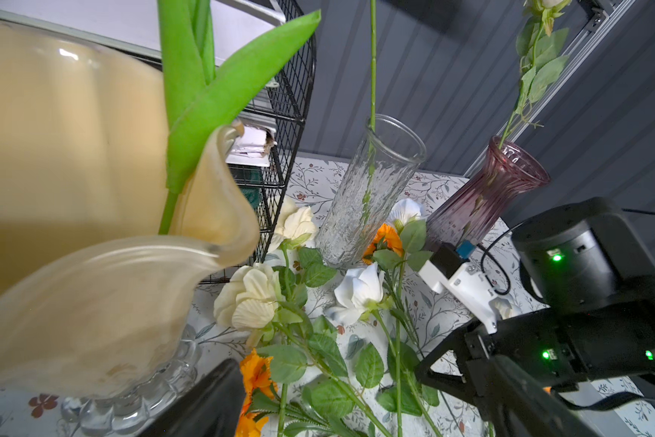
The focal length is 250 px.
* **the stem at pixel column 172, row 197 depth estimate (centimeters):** 14
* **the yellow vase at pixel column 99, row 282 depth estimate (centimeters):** 7
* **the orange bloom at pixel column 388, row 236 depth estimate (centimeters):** 40
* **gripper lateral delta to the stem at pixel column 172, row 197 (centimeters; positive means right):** -10
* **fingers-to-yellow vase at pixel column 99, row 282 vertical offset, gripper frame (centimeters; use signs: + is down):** -4
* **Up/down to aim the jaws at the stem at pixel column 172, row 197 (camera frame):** up
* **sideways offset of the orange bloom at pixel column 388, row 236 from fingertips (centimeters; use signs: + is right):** 4
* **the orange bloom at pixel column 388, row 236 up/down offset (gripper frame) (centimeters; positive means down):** 11
